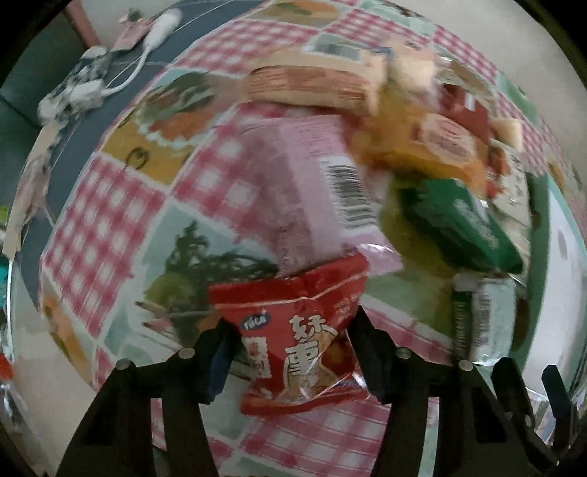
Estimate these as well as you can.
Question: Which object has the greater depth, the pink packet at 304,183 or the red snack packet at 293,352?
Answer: The pink packet

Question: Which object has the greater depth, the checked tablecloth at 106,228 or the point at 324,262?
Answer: The checked tablecloth at 106,228

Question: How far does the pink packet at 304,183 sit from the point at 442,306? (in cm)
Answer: 11.2 cm

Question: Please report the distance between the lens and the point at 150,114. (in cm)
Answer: 13.9 cm

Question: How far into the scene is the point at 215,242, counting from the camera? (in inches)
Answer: 4.8 in

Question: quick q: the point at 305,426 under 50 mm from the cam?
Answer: No

